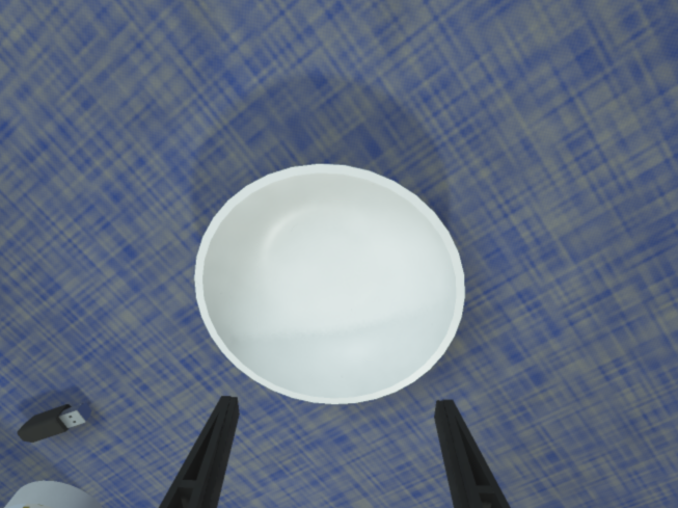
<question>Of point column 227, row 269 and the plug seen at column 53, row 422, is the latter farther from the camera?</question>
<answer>Yes</answer>
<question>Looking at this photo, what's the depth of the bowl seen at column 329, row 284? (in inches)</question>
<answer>About 8.1 inches.</answer>
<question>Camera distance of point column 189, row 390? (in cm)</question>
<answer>About 24.2 centimeters.</answer>
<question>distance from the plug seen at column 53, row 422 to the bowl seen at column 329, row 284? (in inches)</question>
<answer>Straight line: 6.3 inches.</answer>
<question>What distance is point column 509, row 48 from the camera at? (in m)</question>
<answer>Around 0.168 meters.</answer>
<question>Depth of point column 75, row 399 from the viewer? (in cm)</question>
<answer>Maybe 25.0 centimeters.</answer>
